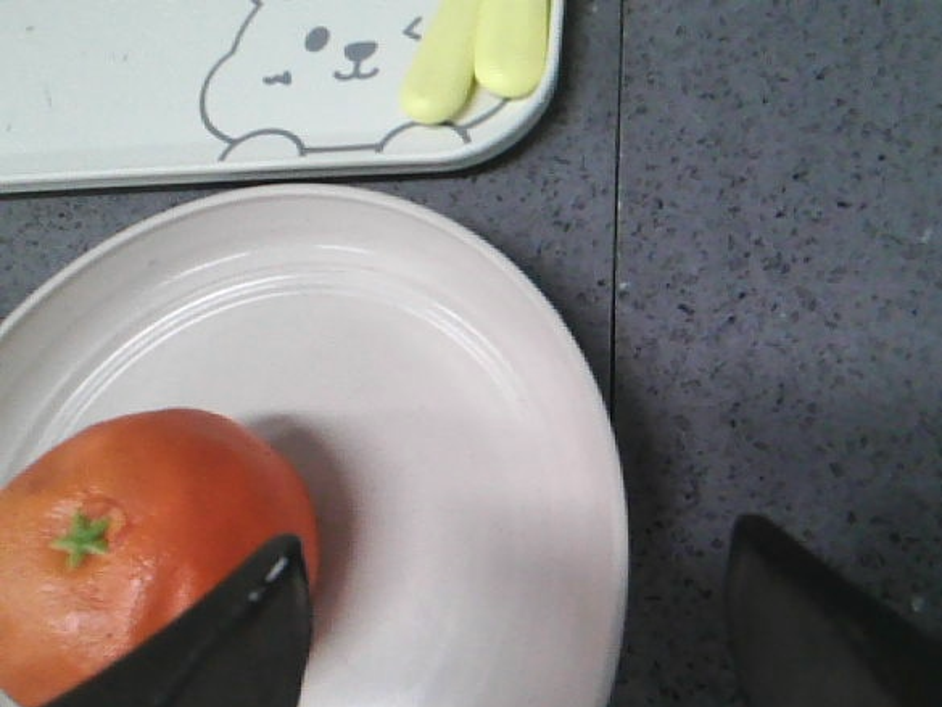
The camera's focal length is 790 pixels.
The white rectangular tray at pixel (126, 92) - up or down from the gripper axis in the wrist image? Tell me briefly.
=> Up, toward the white rectangular tray.
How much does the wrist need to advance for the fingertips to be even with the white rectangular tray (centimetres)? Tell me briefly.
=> Roughly 20.2 centimetres.
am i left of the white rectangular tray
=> No
